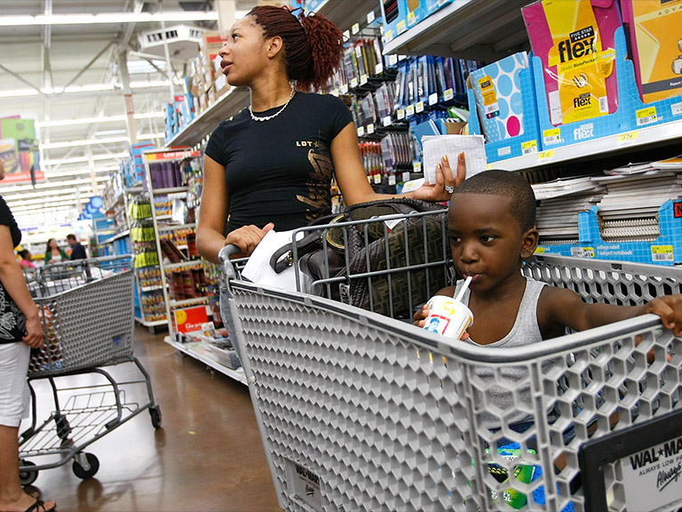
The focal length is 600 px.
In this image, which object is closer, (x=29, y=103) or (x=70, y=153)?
(x=29, y=103)

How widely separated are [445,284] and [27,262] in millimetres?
11067

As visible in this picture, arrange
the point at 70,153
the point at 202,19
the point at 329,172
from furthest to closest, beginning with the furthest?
the point at 70,153 → the point at 202,19 → the point at 329,172

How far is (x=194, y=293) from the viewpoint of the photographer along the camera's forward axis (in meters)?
7.33

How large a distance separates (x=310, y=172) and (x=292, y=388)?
2.65ft

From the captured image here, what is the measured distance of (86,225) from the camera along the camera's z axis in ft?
78.9

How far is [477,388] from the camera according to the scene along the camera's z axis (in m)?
0.65

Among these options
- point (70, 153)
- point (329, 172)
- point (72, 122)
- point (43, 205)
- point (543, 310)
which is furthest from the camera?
point (43, 205)

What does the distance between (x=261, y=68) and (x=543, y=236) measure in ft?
3.31

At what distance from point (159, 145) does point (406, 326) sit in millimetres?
21892

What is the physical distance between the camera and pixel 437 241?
4.81 ft

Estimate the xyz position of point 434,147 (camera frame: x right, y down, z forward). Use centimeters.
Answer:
(24, -27, 150)

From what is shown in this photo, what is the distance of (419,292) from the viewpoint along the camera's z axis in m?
1.46

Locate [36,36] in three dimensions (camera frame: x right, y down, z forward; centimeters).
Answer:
(-654, -471, 1298)

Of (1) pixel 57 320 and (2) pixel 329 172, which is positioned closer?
(2) pixel 329 172

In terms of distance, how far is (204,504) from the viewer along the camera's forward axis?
8.26 feet

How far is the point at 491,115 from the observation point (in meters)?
1.92

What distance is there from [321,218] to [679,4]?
0.93 metres

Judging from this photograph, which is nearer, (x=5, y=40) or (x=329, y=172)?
(x=329, y=172)

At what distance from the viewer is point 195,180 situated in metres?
6.52

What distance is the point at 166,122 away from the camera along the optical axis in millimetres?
7412

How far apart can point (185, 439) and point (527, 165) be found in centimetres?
255

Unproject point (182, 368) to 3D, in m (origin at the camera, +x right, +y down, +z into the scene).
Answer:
(-1.44, 1.02, 5.47)
